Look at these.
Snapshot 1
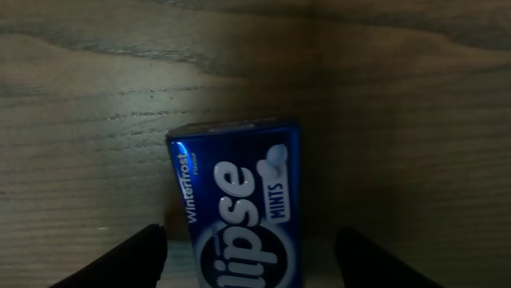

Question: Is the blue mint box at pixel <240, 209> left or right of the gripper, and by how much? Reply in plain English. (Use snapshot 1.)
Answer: Best guess: 0.5 centimeters left.

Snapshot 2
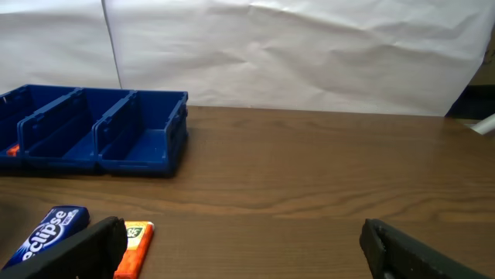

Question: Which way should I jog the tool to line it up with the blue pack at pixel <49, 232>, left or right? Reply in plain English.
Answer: Left.

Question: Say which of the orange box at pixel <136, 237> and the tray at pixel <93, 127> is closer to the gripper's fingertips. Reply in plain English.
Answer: Should be the orange box.

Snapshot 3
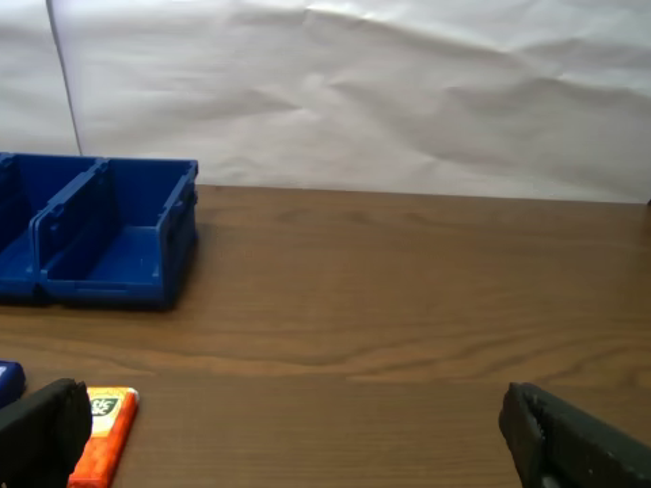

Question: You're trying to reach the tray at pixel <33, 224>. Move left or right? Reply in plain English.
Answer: Easy: left.

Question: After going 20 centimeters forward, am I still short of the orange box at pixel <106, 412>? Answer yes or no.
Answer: No

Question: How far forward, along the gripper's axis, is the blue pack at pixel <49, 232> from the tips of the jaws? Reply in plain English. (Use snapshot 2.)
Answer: I'd say 7.5 centimeters.

